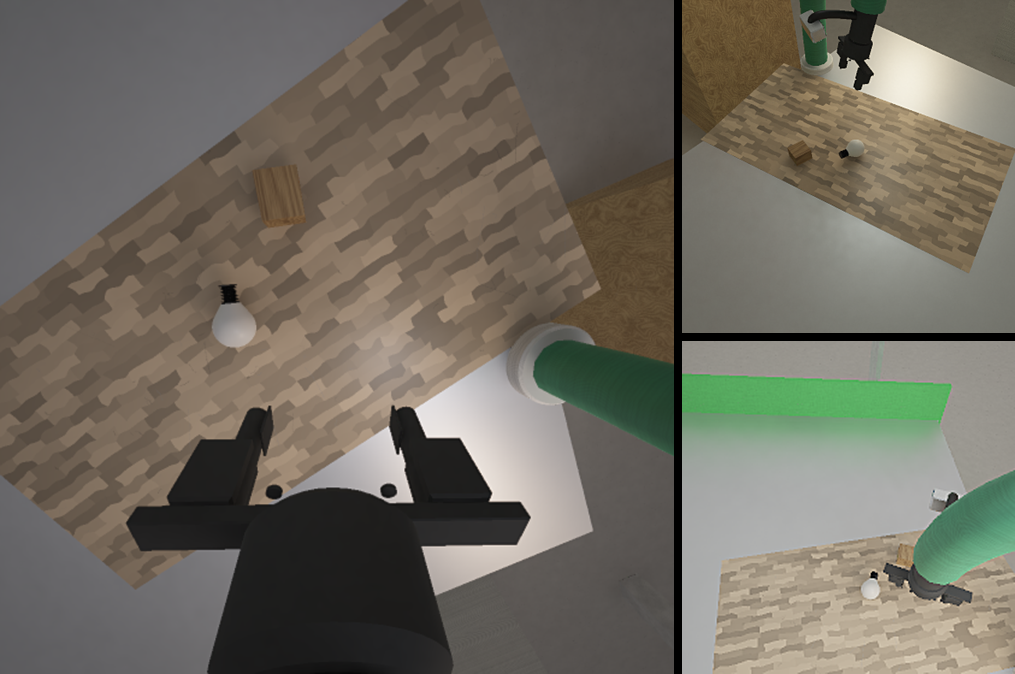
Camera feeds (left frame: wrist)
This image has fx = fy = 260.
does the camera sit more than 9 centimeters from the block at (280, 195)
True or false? True
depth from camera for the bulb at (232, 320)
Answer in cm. Approximately 22.7 centimeters
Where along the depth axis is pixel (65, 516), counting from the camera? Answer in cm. Approximately 29.3 centimeters
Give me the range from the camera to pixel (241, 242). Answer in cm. Approximately 24.9 centimeters
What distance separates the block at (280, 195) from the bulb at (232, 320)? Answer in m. Approximately 0.114 meters
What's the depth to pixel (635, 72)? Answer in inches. Approximately 41.4 inches
